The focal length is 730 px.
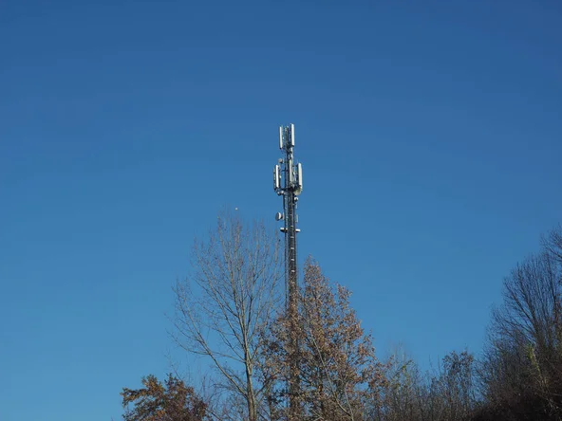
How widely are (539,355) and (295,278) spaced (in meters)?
9.69

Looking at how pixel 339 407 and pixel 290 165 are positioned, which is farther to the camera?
pixel 290 165

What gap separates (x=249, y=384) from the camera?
23695 mm

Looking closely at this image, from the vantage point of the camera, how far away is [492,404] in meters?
24.9

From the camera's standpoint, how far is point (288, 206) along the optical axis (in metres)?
33.6

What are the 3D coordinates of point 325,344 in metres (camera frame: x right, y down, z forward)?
(1.32, 4.01, 21.65)

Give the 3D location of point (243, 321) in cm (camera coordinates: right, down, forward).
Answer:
(-127, 377, 2446)

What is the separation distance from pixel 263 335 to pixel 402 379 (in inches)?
223

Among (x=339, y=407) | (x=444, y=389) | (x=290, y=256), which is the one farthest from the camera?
(x=290, y=256)

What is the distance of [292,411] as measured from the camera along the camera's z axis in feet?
72.2

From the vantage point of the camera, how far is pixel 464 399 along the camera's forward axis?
81.8 feet

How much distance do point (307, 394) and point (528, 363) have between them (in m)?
12.0

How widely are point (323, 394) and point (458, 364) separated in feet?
36.0

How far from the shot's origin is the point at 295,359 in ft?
72.6

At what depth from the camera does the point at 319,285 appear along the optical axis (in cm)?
2259

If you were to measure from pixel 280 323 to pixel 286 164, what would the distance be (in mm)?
13093

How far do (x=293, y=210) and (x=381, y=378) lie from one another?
1288 cm

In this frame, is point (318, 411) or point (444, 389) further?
point (444, 389)

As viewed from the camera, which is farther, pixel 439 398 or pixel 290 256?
pixel 290 256

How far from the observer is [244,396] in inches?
949

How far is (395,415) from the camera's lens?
2140 cm

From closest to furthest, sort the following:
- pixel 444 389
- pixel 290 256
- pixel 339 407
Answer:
1. pixel 339 407
2. pixel 444 389
3. pixel 290 256

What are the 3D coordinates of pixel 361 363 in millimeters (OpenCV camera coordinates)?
(2424, 4633, 21900)
